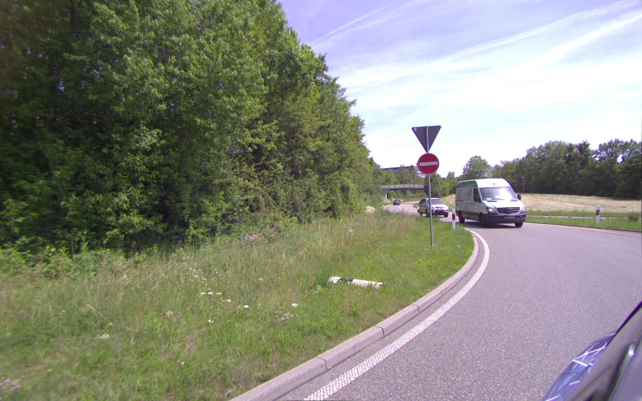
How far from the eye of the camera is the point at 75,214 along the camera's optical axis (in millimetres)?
7695

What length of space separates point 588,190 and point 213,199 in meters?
76.4

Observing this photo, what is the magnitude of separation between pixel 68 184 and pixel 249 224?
7439 mm

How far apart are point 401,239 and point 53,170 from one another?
31.9 feet

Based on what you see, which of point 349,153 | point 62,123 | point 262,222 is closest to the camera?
point 62,123

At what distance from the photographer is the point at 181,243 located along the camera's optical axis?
32.2 feet

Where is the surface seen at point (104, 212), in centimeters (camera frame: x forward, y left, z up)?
(828, 531, -39)

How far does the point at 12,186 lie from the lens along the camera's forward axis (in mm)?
7966

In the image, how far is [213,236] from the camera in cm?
1139

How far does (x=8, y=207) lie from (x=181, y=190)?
12.4ft

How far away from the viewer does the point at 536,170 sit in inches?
3016

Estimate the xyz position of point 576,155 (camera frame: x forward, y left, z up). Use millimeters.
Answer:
(66756, -52336, 7871)

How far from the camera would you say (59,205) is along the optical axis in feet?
26.1

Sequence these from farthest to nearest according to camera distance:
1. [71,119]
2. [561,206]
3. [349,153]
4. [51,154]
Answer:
[561,206] → [349,153] → [71,119] → [51,154]

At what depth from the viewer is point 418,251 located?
892 cm

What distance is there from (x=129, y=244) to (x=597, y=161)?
80885mm

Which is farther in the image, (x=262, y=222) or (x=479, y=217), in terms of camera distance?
(x=479, y=217)

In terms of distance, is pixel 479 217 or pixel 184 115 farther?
pixel 479 217

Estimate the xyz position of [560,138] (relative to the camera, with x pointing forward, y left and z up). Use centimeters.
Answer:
(7533, -5533, 1260)

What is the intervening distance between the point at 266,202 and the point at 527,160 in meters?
81.5

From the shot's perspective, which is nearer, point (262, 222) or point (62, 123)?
point (62, 123)

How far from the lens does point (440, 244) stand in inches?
410

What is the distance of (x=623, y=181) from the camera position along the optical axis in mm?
53977
